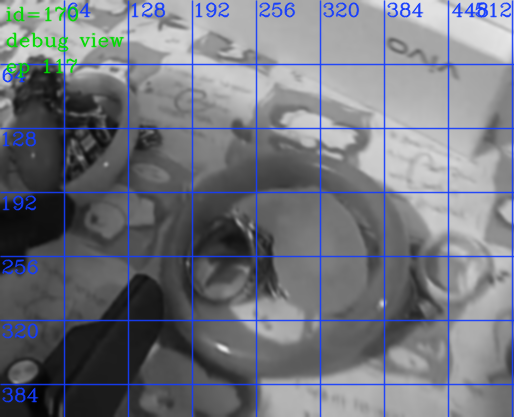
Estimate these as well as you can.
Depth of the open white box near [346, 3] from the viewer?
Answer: Somewhere near 132 millimetres.
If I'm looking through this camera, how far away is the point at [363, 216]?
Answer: I'd say 125 millimetres.
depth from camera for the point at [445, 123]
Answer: Somewhere near 141 millimetres.
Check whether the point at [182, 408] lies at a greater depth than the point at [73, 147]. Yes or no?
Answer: No
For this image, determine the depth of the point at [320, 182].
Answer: It's roughly 137 millimetres from the lens.
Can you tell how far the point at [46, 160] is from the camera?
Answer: About 143 millimetres from the camera.
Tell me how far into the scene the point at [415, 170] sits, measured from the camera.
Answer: 145 millimetres or so.
